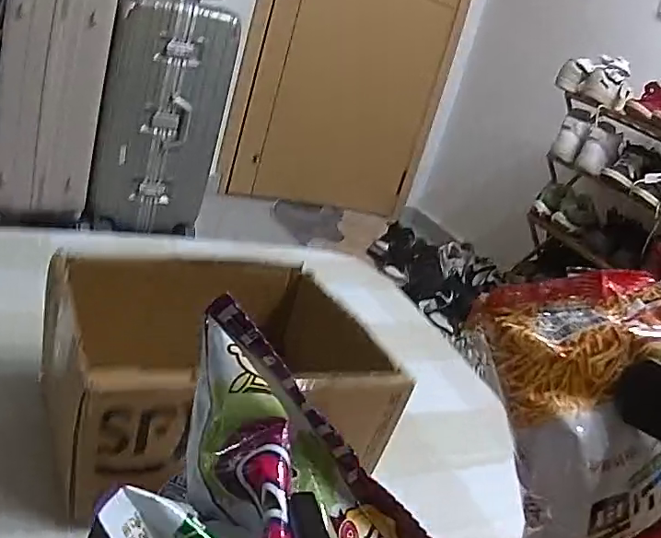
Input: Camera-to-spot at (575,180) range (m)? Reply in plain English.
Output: The distance from the camera to the spot at (575,180) is 1.80 metres.
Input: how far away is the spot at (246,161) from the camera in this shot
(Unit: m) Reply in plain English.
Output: Measured from the camera, the spot at (246,161) is 2.21 metres away.
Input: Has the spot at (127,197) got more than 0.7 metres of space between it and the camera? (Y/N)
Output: Y
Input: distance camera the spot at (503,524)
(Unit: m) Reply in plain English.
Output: The scene depth at the spot at (503,524) is 0.39 metres.
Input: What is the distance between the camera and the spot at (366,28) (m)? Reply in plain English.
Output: The z-distance from the camera to the spot at (366,28) is 2.19 metres.
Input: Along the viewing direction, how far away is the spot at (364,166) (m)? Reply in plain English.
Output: Measured from the camera, the spot at (364,166) is 2.50 metres away.
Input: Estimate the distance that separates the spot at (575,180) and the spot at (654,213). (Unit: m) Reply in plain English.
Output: Measured in 3D, the distance from the spot at (575,180) to the spot at (654,213) is 0.30 metres.
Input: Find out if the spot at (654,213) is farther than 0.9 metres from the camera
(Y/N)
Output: Y
